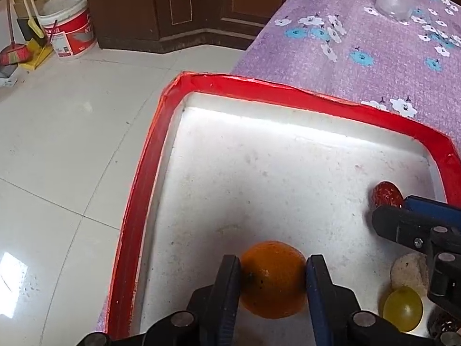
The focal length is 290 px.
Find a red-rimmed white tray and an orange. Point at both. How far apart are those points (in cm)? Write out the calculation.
Red-rimmed white tray: pixel (286, 163), depth ~ 18.2 cm
Orange: pixel (271, 279), depth ~ 11.9 cm
Offset across the image ~ 5.5 cm
Depth offset = 18.2 - 11.9 = 6.3 cm
Straight-line distance = sqrt(offset across the image**2 + depth offset**2) = sqrt(5.5**2 + 6.3**2) = 8.4 cm
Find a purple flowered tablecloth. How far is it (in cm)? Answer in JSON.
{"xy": [429, 67], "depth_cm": 28.8}
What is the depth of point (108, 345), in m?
0.063
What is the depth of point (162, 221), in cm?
15.2
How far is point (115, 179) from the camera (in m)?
0.988
